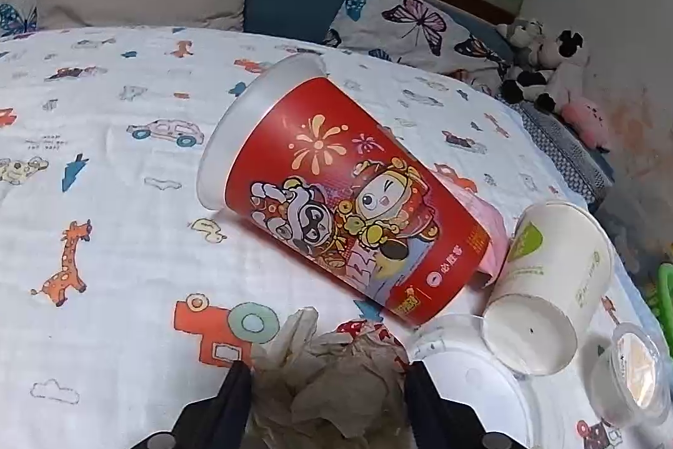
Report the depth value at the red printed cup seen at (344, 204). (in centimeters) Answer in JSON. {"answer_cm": 14}
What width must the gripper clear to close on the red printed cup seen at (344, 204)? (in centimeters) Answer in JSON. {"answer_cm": 6}
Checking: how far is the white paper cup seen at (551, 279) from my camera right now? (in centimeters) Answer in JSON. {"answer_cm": 16}
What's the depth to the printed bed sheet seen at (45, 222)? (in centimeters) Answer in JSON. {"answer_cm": 16}
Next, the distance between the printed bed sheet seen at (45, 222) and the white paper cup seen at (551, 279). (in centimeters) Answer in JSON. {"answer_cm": 26}
